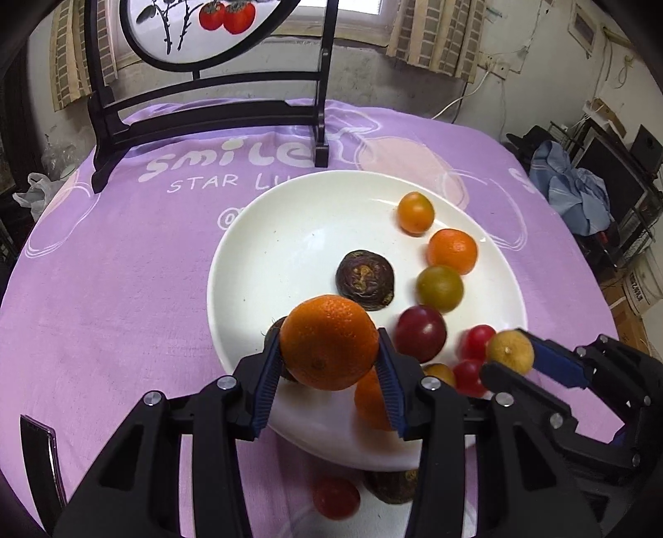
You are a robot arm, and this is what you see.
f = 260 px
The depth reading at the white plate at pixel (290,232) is 218 millimeters.
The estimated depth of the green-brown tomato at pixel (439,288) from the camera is 172 millimeters.
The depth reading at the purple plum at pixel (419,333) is 146 millimeters.
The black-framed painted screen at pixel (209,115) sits 282 millimeters from the camera.
